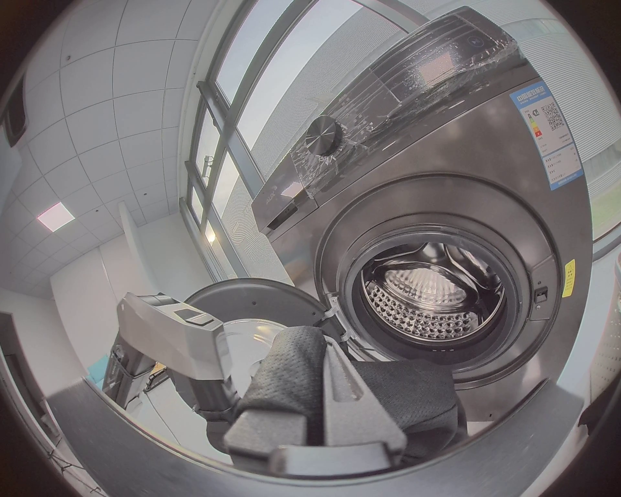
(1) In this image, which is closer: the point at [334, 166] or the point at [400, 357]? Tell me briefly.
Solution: The nearer one is the point at [334, 166].
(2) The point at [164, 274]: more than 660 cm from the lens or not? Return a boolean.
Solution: False
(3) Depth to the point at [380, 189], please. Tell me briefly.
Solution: I'd estimate 21.1 cm.
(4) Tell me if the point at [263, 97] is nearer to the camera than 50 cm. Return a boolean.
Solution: False
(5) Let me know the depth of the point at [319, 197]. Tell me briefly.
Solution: 27.7 cm, roughly.
